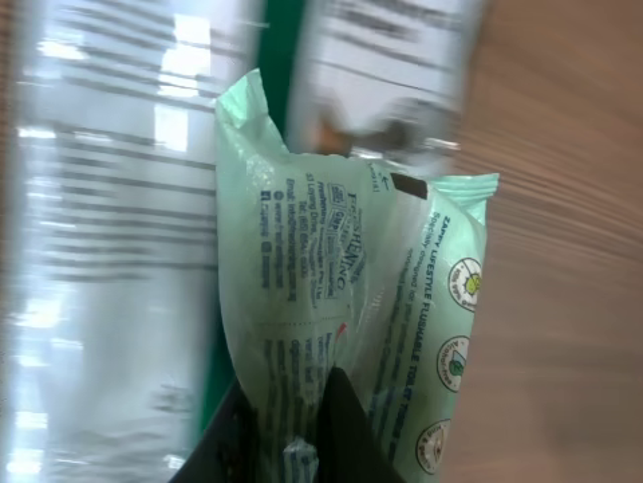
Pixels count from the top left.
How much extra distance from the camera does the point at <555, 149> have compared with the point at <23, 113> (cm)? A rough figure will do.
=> 11
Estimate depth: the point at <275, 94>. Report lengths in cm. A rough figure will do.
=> 12
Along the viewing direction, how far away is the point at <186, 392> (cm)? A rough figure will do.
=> 12
